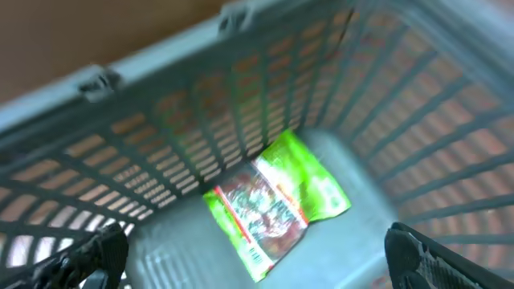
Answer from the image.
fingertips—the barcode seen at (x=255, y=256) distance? 262 mm, roughly.
